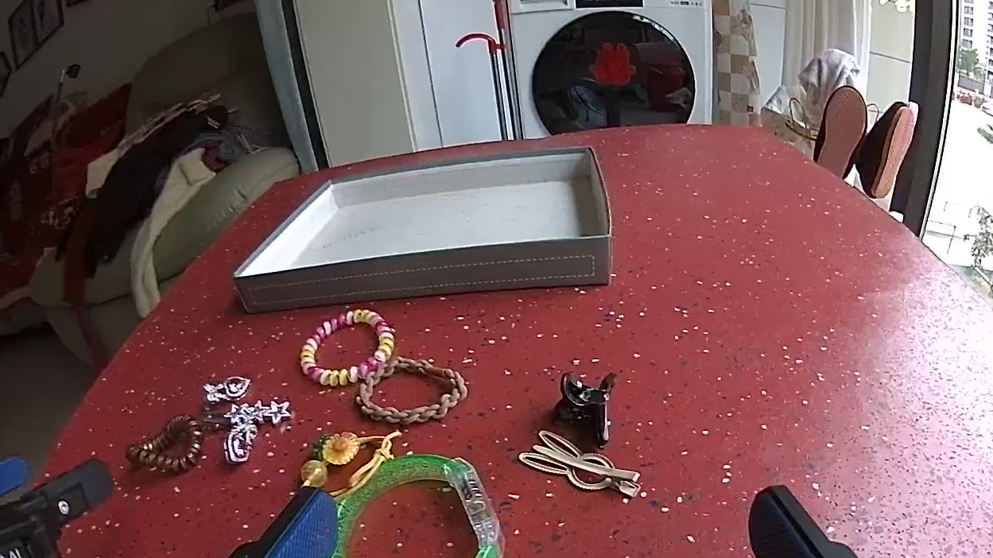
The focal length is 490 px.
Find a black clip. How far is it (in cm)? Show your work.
Position in the image: (583, 403)
Endpoints: (557, 404), (607, 410)
Span in pixels = sqrt((607 - 557)**2 + (410 - 404)**2) = 50 px
Actual span ~ 2.4 cm
Distance = focal length * actual span / span in pixels = 490 * 2.4 / 50 = 23.5 cm
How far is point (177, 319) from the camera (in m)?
0.37
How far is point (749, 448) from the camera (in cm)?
21.0
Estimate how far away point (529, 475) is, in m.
0.21
